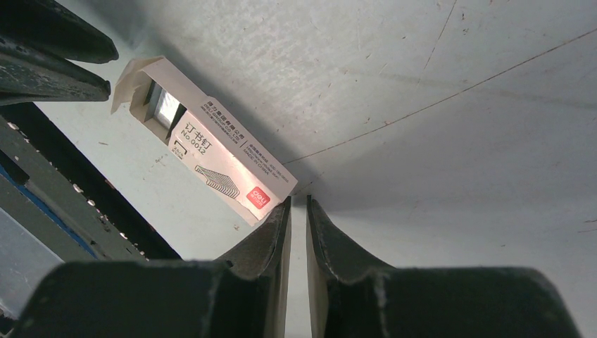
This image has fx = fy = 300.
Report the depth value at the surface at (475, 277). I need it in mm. 33 millimetres
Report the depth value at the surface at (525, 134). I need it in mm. 101 millimetres
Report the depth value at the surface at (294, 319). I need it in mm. 220 millimetres
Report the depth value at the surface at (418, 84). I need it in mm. 103 millimetres
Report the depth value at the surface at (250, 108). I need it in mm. 131 millimetres
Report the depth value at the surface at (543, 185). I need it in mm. 108 millimetres
